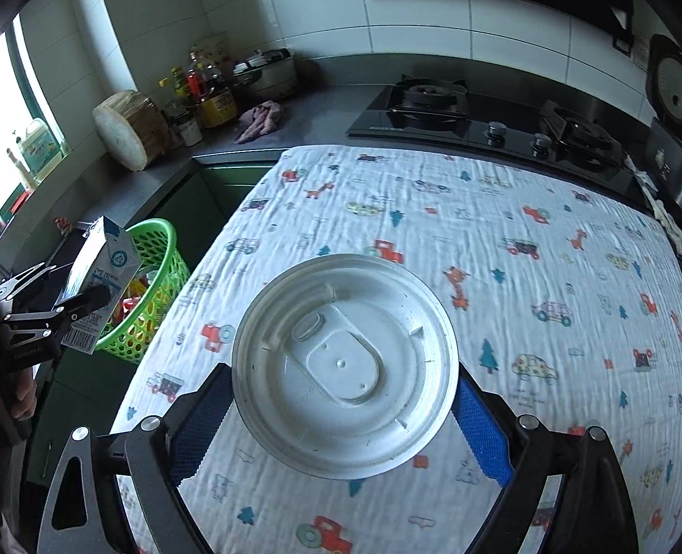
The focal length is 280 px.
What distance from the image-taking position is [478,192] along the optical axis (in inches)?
13.88

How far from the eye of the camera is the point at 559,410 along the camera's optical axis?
17.0 cm

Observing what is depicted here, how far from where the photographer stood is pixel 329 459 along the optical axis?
0.300 ft

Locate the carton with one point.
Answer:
(101, 275)

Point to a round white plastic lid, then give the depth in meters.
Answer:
(344, 366), 0.109 meters

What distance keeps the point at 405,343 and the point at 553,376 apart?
19.7cm

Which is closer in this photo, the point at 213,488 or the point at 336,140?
the point at 213,488

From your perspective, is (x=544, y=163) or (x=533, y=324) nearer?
(x=533, y=324)

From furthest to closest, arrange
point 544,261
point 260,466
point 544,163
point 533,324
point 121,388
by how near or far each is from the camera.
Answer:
point 121,388, point 544,163, point 544,261, point 533,324, point 260,466

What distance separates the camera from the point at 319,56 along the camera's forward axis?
2.536 ft

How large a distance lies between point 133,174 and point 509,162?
1078mm

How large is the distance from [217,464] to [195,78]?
0.94m

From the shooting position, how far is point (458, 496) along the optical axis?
0.15 metres

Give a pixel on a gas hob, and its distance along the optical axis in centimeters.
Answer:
(484,112), 57.7 centimeters

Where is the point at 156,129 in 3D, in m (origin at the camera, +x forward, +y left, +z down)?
(0.583, 0.517, -0.424)

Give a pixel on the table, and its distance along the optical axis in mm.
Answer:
(497, 234), 300 mm

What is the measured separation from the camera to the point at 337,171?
1.405ft

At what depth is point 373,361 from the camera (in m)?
0.11

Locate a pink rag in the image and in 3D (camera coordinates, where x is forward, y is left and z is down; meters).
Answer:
(261, 120), at (0.635, 0.207, -0.414)

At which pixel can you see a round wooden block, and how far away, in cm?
(129, 130), 54.3 cm

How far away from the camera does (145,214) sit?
566mm

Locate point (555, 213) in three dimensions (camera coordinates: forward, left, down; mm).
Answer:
(309, -309, -95)

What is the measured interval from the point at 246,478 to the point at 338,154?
19.14 inches
